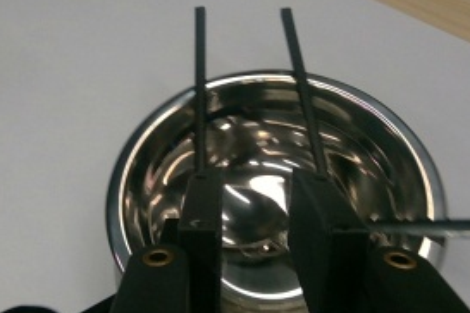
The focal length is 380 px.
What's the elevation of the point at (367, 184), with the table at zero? 2.8 cm
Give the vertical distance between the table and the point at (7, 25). 0.0 cm
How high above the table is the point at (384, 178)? 3.5 cm
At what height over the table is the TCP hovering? 8.8 cm
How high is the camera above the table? 18.5 cm
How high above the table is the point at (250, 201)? 1.6 cm
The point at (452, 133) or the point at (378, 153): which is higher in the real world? The point at (378, 153)
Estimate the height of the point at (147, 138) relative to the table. 4.9 cm
